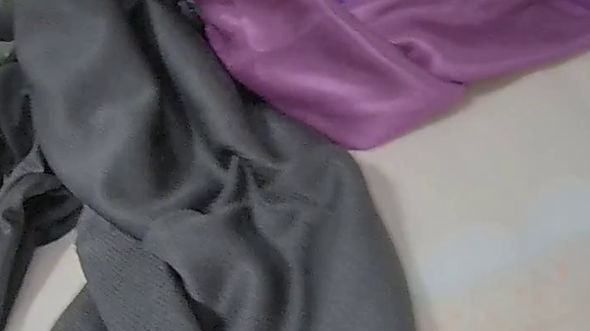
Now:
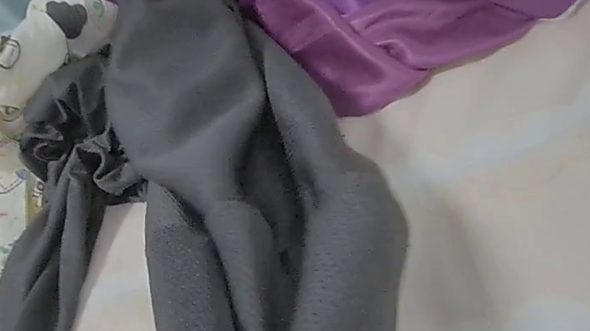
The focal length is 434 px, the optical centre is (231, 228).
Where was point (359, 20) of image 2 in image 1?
[364, 8]
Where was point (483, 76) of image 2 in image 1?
[548, 98]
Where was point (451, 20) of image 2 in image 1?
[496, 14]
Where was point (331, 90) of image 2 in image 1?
[324, 109]
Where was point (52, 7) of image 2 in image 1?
out of view
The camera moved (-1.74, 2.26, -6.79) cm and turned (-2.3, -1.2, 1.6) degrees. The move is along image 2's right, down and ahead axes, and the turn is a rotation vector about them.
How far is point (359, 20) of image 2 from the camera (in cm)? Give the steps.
In image 1: (364, 8)
Lens distortion: too large to triangulate
Depth by eye ≈ 19.2 cm
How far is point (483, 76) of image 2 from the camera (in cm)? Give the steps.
In image 1: (548, 98)
Lens distortion: too large to triangulate
Depth by eye ≈ 17.7 cm
